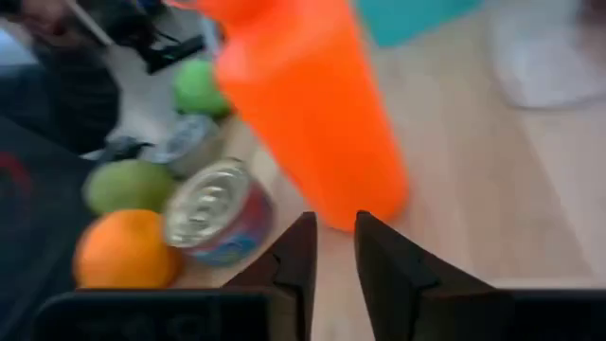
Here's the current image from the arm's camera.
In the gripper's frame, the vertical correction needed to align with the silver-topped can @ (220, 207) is 0.054 m down.
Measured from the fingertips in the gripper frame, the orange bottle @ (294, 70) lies 0.015 m left, 0.050 m up and 0.045 m forward.
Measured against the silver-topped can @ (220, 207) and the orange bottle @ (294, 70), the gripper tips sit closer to the orange bottle.
